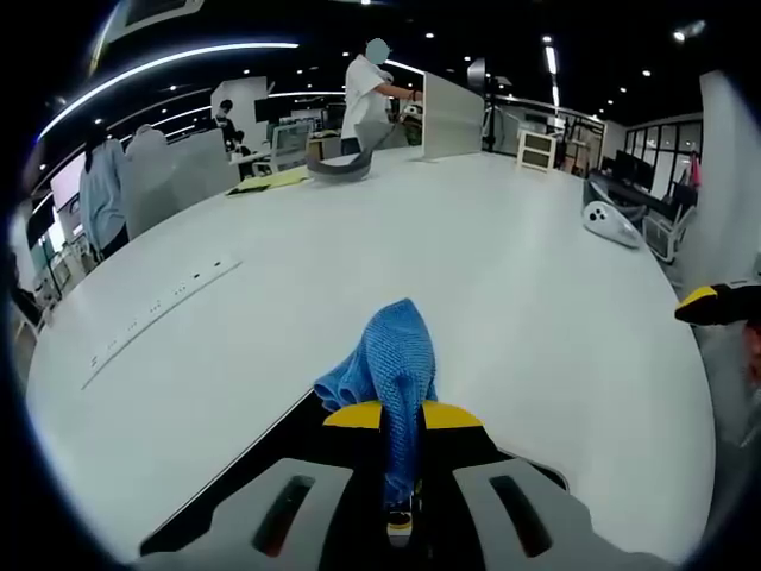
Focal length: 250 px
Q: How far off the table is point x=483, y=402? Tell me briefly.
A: Its height is 0.0 cm.
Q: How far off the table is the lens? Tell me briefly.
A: It's 13.7 cm up.
